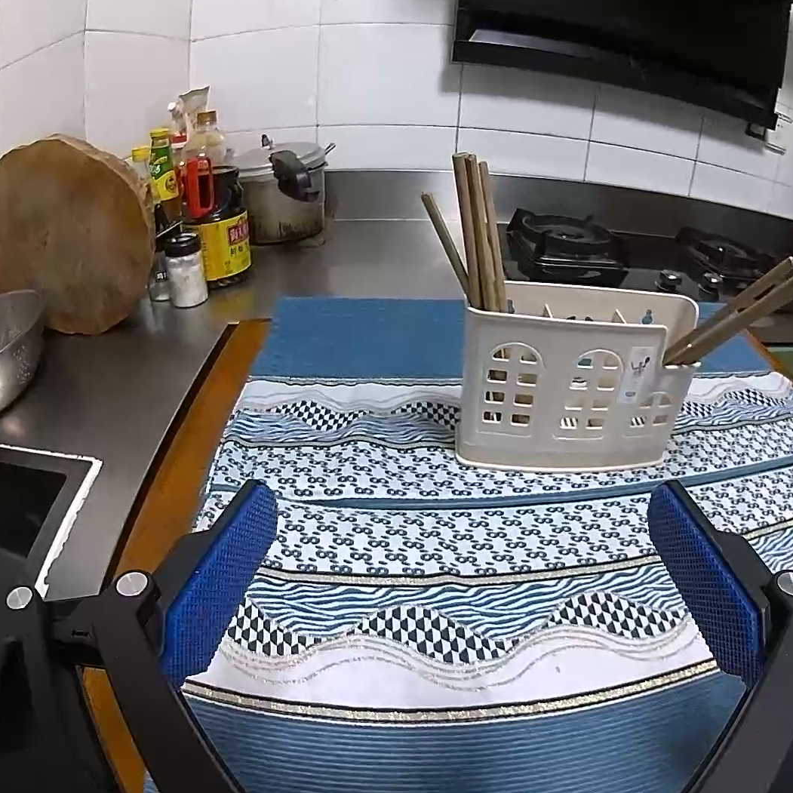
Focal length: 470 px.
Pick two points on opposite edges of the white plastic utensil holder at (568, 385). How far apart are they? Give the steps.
Real size ≈ 15.5 cm
Opposite edges: (572, 470), (584, 287)
Apparent size = √((584 - 572)² + (470 - 287)²) = 183 px
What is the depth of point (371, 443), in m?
0.391
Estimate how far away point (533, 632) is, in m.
0.260
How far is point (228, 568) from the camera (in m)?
0.080
